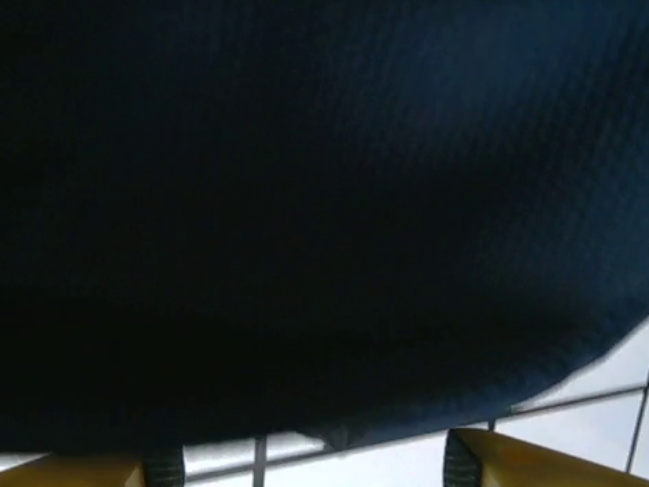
**Question:** How far does point (564, 439) sit from point (457, 432) in cm?
**Answer:** 18.7cm

**Question:** In terms of distance to the camera, which is greater: point (457, 432) or point (340, 457)?
**Answer:** Point (340, 457)

**Question:** What's the spatial distance between point (316, 457) and point (250, 479) in cm?
**Answer:** 2.4cm

**Question:** Which of point (564, 439) and point (250, 479) is at the greater distance from the camera?
**Answer:** Point (564, 439)

**Question:** how far apart point (412, 468) and point (340, 457)
Use cm.
**Answer:** 3.4cm

**Question:** What's the distance to point (316, 457) from the camera position in cm?
**Answer:** 18.2cm

